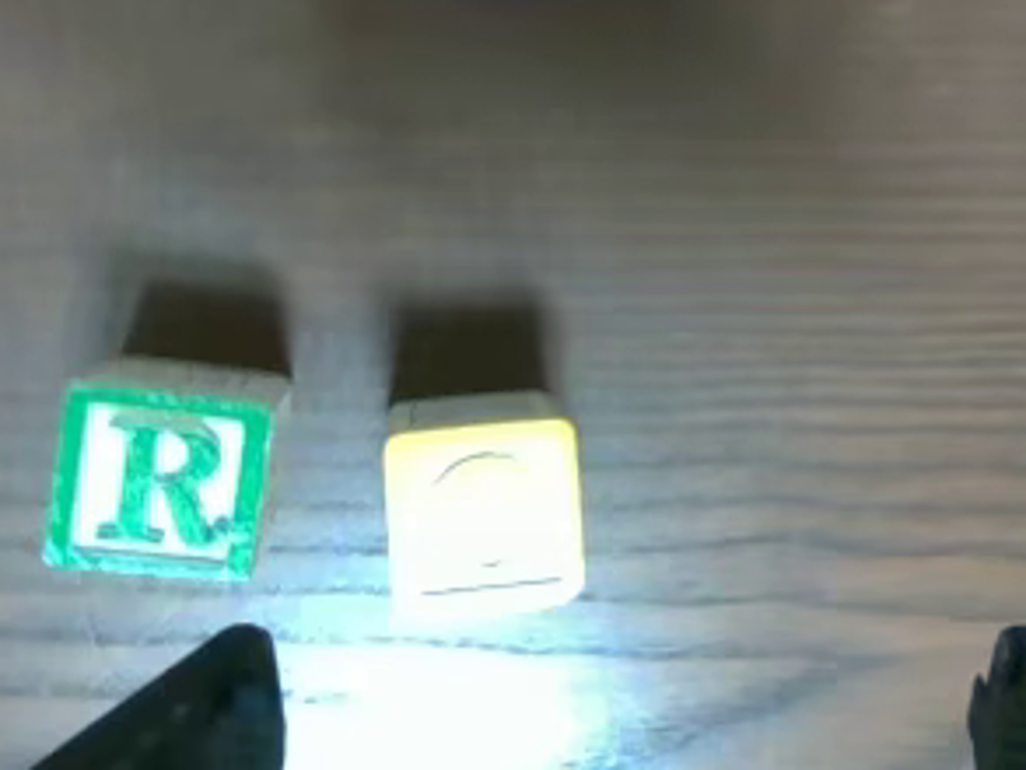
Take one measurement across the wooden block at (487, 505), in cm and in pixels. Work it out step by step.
Physical size ≈ 2.9 cm
Edge pixels: (389, 512), (578, 500)
Size in pixels = √((578 − 389)² + (512 − 500)²) = 189 px
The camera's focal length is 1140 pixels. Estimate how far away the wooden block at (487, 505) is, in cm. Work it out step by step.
Distance = focal length × physical size / size in pixels = 1140 × 2.9 / 189 = 17.5 cm
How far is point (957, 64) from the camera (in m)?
0.221
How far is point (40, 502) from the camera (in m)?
0.195
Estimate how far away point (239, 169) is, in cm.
19.8
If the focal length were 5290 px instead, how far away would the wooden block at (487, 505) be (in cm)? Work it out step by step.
Distance = focal length × physical size / size in pixels = 5290 × 2.9 / 189 = 81.2 cm
